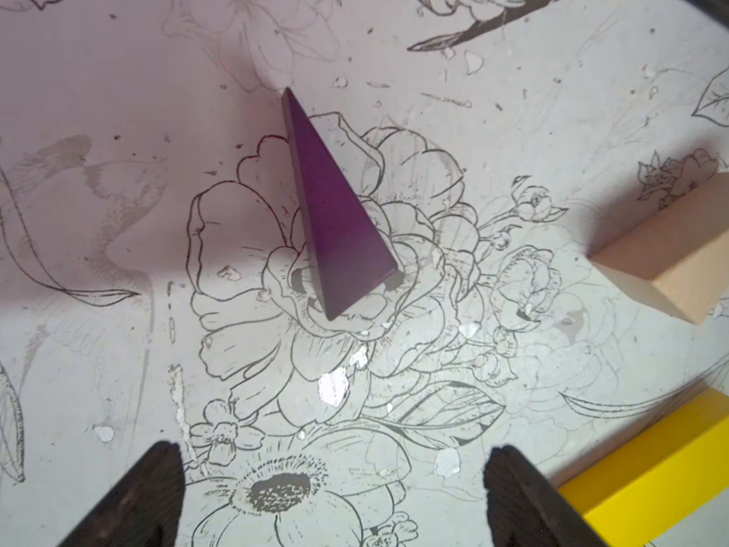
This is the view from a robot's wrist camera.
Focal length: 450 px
Operator: How far should I advance the hand so its fingertips are level with the tan rectangular block at pixel (675,262)?
Robot: approximately 65 millimetres
Operator: Need to align with the tan rectangular block at pixel (675,262): what's my horizontal and vertical correction?
Robot: 113 millimetres to the right; 8 millimetres up
